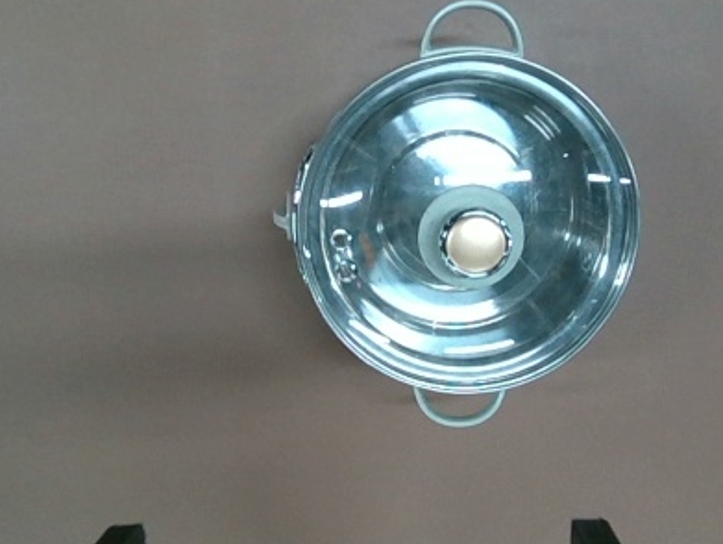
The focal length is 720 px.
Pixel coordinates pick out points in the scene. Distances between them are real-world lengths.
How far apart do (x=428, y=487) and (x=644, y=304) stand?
26.8cm

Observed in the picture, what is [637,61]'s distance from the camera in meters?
0.594

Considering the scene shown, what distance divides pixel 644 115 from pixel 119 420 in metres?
0.554

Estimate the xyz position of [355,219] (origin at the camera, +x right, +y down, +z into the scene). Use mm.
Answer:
(-4, -40, 552)

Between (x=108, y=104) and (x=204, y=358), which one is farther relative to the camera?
(x=204, y=358)

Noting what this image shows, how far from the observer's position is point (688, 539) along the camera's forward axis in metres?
0.687

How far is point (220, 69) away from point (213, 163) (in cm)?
8.0

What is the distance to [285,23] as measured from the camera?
0.603m

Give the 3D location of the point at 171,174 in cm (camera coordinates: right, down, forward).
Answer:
(-16.5, -8.5, 63.6)

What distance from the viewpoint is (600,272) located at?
0.521 m

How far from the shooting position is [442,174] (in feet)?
1.943

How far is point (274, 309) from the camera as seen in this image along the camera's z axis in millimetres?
658

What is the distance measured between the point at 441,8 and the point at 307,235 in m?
0.235

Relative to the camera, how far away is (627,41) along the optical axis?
0.591 meters

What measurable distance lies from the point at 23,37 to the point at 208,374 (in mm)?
330

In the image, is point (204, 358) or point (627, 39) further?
point (204, 358)

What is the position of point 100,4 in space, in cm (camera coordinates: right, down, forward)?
(-21.6, -22.3, 60.8)

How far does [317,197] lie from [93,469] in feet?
1.244

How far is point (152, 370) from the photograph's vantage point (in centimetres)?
67.6

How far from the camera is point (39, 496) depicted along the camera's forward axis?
0.709m

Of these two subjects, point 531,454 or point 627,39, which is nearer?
point 627,39
